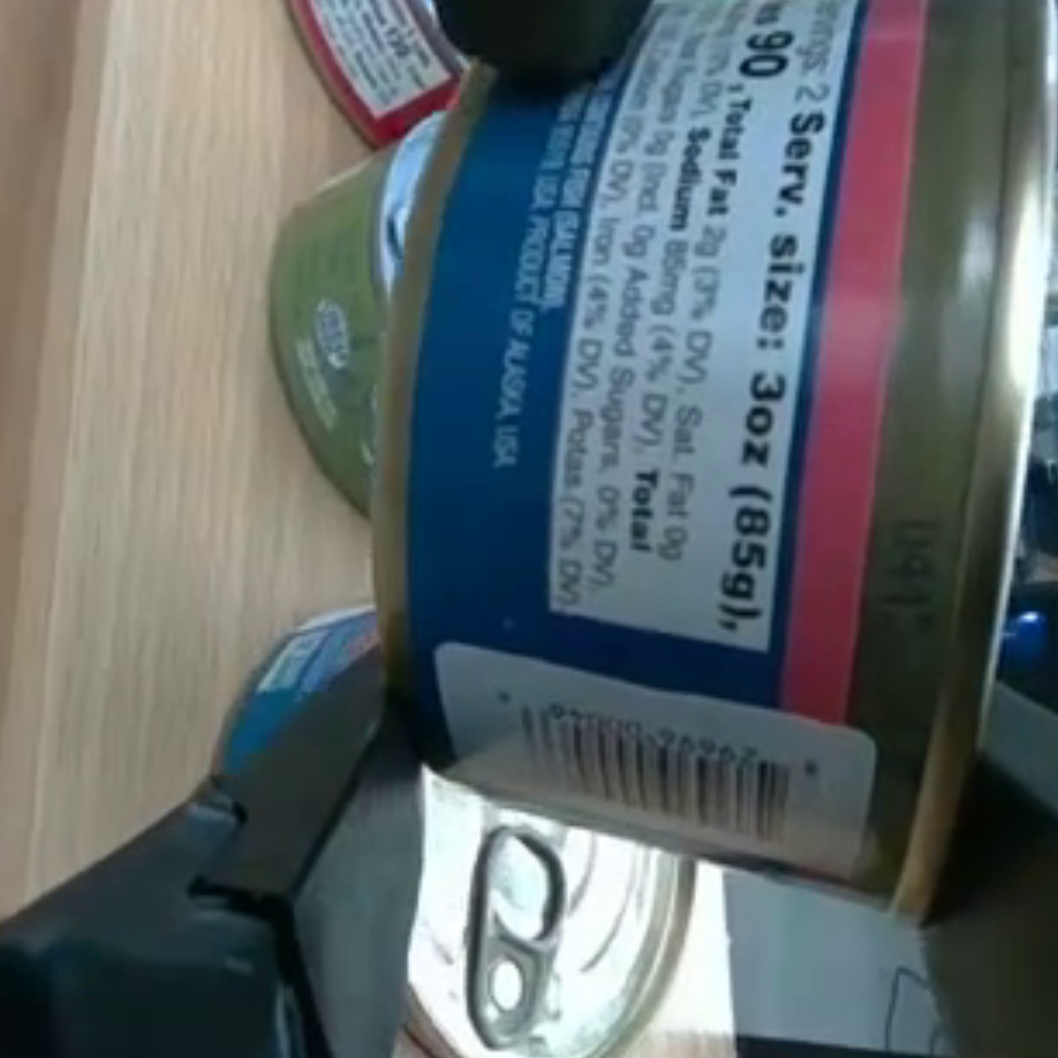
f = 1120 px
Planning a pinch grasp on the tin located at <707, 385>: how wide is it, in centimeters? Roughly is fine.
5

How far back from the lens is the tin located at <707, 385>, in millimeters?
77

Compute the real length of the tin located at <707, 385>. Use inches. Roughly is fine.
3

